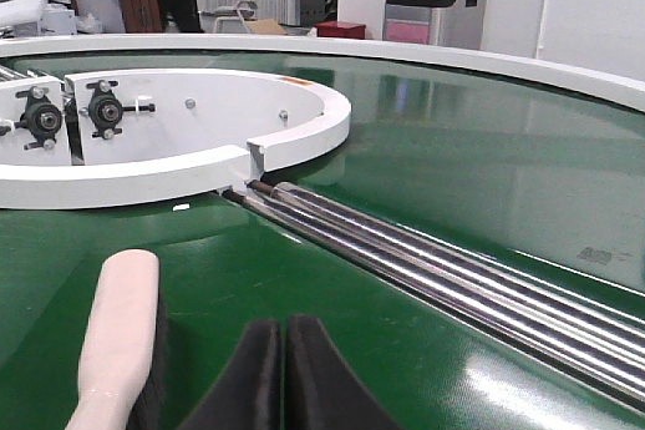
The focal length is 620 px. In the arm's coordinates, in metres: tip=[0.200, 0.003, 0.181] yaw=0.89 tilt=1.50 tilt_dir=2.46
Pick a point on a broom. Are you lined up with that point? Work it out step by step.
Broom: pixel (117, 354)
Where the gripper would land if lowered vertically: below the picture
Offset right in the picture ≈ -0.080 m
Offset up in the picture ≈ 0.157 m
Picture right, in the arm's axes = (cos(yaw), sin(yaw)) = (cos(0.89), sin(0.89)) = (0.629, 0.777)
Picture up, in the arm's axes = (-sin(yaw), cos(yaw)) = (-0.777, 0.629)
Move = offset right × picture right + offset up × picture up = -0.080 × (0.629, 0.777) + 0.157 × (-0.777, 0.629) = (-0.172, 0.037) m
New position = tip + move = (0.200, 0.003) + (-0.172, 0.037) = (0.028, 0.040) m
Distance to move = √((-0.172)² + 0.037²) = 0.176 m
Lined up (within 0.02 m)? 0.176 ≥ 0.02, so no
